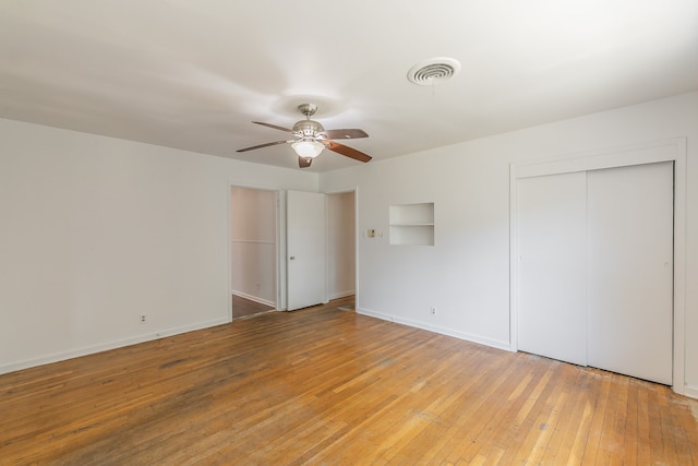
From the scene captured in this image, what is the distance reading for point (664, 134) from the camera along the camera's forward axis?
2582mm

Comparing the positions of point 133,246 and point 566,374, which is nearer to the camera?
point 566,374

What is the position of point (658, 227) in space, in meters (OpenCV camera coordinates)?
(2.73, -0.05, 2.67)

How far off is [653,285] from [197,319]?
5.15 meters

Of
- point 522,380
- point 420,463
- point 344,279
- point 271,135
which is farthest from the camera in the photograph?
point 344,279

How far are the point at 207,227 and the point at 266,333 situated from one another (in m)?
1.74

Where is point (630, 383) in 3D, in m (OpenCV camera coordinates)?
(2.51, 1.34, 2.70)

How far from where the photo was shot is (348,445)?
1.93 m

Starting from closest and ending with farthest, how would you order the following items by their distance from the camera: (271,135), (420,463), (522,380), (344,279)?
(420,463) < (522,380) < (271,135) < (344,279)

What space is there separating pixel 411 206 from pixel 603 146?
238 centimetres

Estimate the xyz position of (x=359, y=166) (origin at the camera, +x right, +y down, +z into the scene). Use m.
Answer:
(0.17, -1.10, 5.02)

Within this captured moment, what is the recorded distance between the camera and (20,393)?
2594 mm

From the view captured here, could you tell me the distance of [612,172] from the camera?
288 centimetres

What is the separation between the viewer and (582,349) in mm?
3037

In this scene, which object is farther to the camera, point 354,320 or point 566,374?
point 354,320

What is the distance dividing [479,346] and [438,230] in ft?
4.87

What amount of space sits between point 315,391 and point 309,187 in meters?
3.80

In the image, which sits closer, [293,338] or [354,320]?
[293,338]

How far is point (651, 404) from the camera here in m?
2.37

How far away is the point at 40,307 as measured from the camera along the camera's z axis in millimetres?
3145

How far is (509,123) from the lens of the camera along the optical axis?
3.14 metres

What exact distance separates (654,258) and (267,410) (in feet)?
11.6

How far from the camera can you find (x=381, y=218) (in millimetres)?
4750
